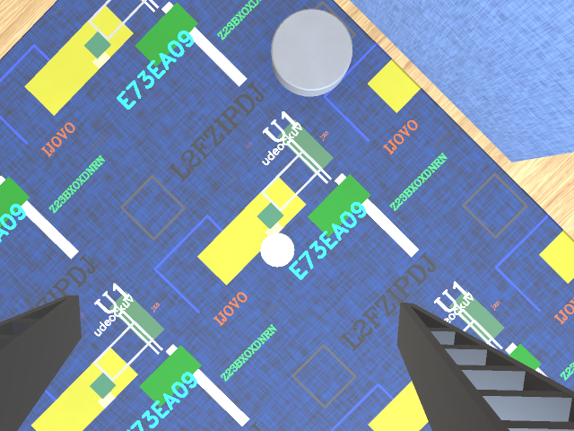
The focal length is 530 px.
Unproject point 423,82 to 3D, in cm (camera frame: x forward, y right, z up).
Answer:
(133.3, 34.2, 33.4)

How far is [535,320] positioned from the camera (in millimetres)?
408

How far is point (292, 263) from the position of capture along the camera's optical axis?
1.322 feet

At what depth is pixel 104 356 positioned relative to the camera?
1.319 ft

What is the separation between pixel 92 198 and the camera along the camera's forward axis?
399mm

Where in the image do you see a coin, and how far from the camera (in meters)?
(277, 250), 0.400 meters

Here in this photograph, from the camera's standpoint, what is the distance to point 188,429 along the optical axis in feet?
1.328

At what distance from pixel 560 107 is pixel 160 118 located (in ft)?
2.747

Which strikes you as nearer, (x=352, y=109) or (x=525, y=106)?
(x=352, y=109)

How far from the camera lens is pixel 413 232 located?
1.325 feet

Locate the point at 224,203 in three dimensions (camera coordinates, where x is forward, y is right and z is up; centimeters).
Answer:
(40.1, -4.7, 0.9)

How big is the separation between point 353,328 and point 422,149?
0.145 meters

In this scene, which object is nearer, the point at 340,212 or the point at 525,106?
the point at 340,212

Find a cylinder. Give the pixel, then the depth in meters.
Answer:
(310, 52), 0.376 meters

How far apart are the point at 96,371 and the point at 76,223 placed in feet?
0.376

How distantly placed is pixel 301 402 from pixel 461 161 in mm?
220

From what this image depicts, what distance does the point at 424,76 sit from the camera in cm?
133.3

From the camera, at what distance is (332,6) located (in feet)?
1.306
